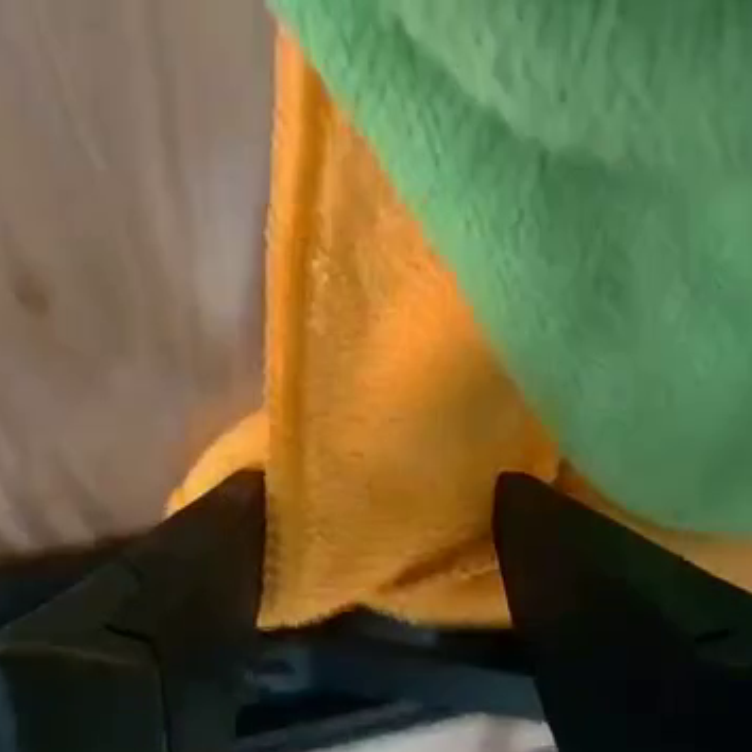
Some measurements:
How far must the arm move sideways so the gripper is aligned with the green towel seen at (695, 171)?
3.6 cm to the right

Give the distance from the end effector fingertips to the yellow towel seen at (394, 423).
1.5 cm

